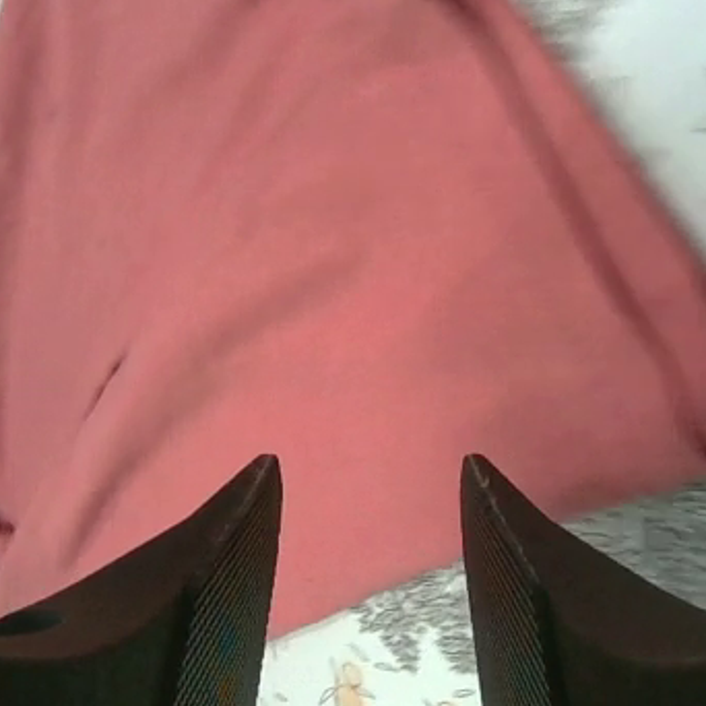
Q1. Relative to the hand, does the cloth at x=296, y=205 fall on the left or right?
A1. left

Q2. How far back from the lens is the cloth?
A2. 22.2 cm

